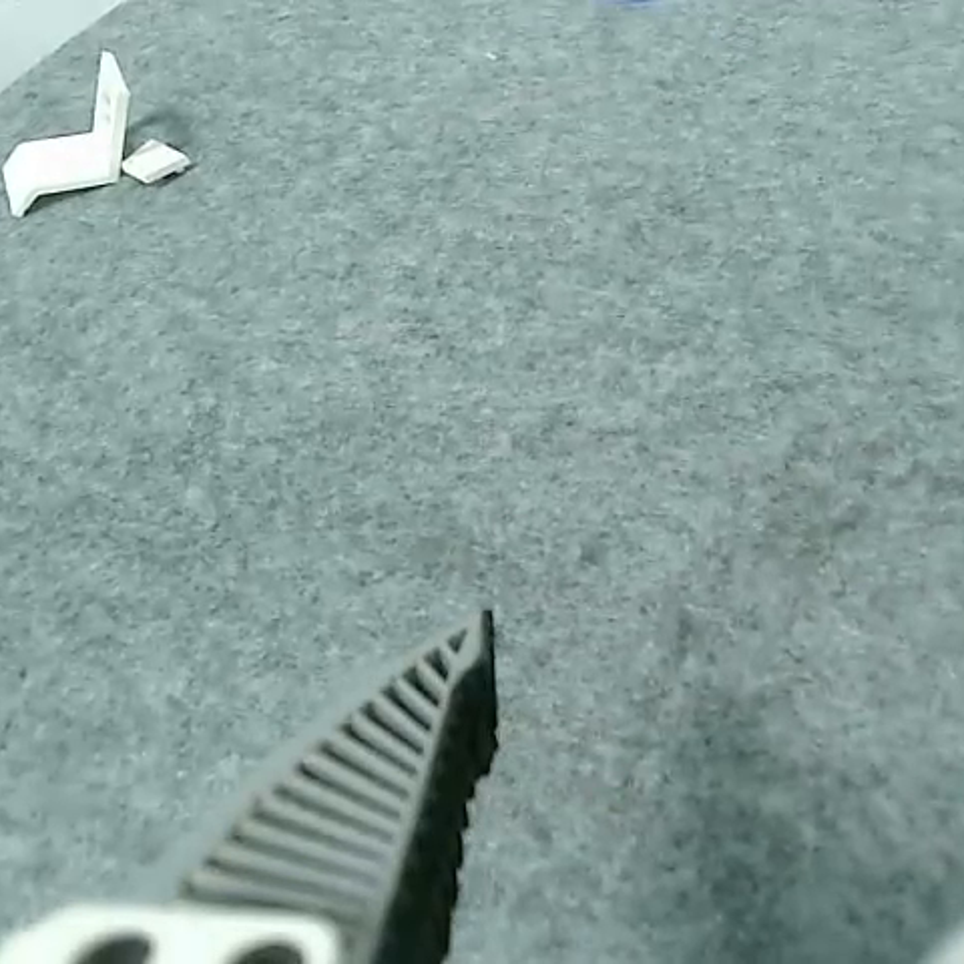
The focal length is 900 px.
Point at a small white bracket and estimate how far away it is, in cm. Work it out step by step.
Pixel: (61, 163)
Endpoints: (17, 215), (130, 95)
Size in pixels = sqrt((130 - 17)^2 + (215 - 95)^2) = 165 px
Actual size ≈ 5.9 cm
Distance from the camera = focal length * actual size / size in pixels = 900 * 5.9 / 165 = 32.2 cm
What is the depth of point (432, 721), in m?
0.10
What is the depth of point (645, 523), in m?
0.22
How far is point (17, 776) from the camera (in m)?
0.20
